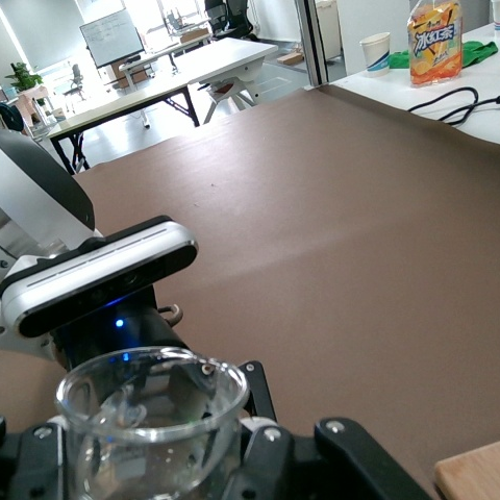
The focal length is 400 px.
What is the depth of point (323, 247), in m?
0.501
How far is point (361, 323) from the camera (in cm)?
38.3
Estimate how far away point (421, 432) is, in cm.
28.1
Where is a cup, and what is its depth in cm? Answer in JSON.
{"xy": [149, 411], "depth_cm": 14.5}
